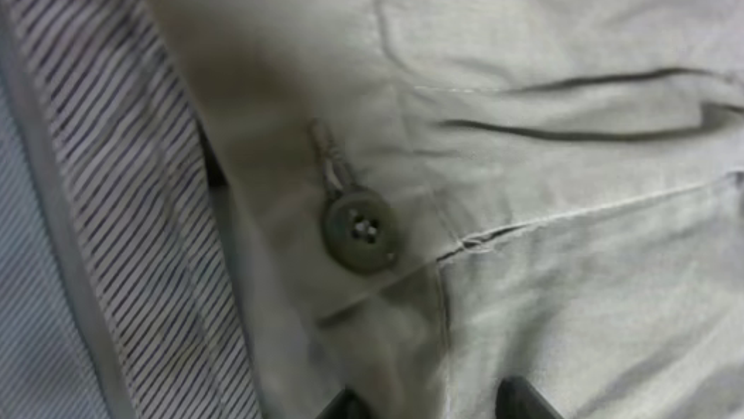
Please work out how wide the button seen at 361,238 is. Tell me briefly.
=> 1.5 cm wide.
Give the depth of the button seen at 361,238 relative to the camera. Tell me briefly.
=> 9.2 cm, roughly.
